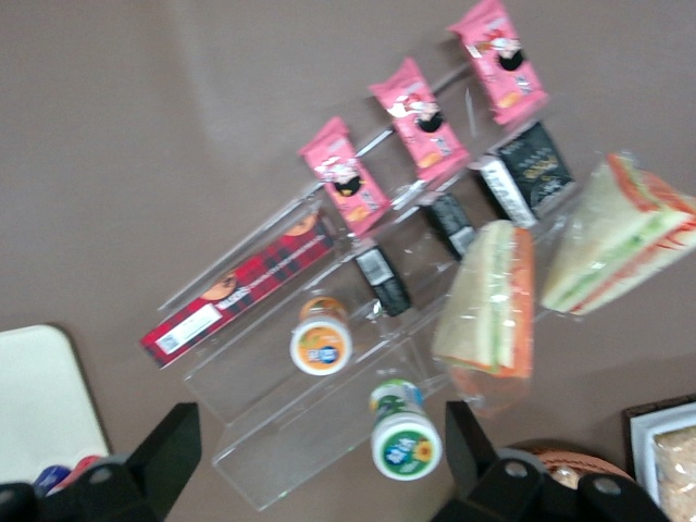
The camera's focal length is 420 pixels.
- The point at x=564, y=504 and the cream tray located at x=38, y=404: distance?
- 27.7 in
- How far off is the point at x=597, y=188 from whoever took this picture?
- 14.1 in
- Going by depth from the camera, is the point at x=340, y=271 the nearer one relative to the point at x=564, y=504? Write 1 for yes and 0 for no.
- 0
- In this picture, how far from the camera is the cream tray located at x=38, y=404?
- 22.8 in
- Which has the larger depth value, the point at x=215, y=493 or the point at x=23, y=505?
- The point at x=215, y=493
- Along the viewing direction, how far away is the point at x=609, y=76?
- 19.8 in
- For this image, determine the depth of the point at x=613, y=44.
- 19.6 in
- How far are the point at x=609, y=76 and the point at x=23, y=505 from each other?
- 24.7 in
